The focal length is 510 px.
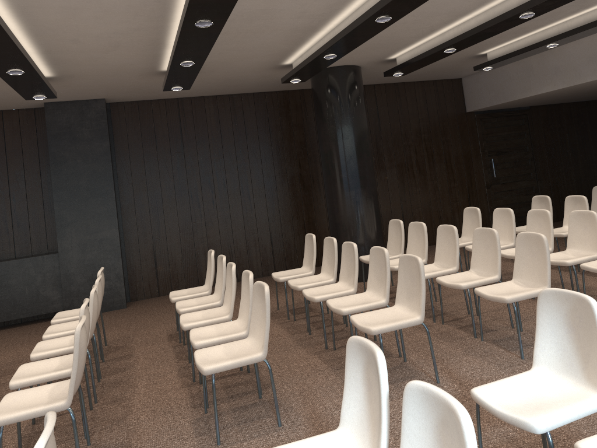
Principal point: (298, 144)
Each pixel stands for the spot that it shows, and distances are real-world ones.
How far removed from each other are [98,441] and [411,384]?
275 cm

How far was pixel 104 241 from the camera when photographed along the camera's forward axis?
7.56 m

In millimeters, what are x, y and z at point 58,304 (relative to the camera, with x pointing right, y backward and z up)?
(-3445, -7338, -2284)

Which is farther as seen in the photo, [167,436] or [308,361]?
[308,361]

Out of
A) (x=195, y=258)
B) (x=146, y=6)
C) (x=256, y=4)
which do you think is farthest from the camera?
(x=195, y=258)

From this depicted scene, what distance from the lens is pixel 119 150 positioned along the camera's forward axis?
812cm

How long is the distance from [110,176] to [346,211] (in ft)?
11.7

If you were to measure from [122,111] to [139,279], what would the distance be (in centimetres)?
268

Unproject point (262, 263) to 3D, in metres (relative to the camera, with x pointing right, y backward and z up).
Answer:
(-0.61, -8.66, -2.00)

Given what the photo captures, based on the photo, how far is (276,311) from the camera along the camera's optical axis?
20.7ft

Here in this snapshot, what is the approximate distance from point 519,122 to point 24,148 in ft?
30.3

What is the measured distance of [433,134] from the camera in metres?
9.92

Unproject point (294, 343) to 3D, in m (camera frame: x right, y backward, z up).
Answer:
(-0.04, -5.04, -1.95)

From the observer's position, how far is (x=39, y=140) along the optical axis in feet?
25.5

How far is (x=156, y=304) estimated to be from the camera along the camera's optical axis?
7585 mm

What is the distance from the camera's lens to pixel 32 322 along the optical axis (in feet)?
24.2

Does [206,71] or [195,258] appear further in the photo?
[195,258]

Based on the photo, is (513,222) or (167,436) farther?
(513,222)

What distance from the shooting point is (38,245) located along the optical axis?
7.65 metres

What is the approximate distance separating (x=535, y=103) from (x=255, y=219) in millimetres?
6031

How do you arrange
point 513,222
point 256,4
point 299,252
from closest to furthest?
point 256,4
point 513,222
point 299,252

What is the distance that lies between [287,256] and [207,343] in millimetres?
4961

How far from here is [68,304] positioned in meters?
7.34
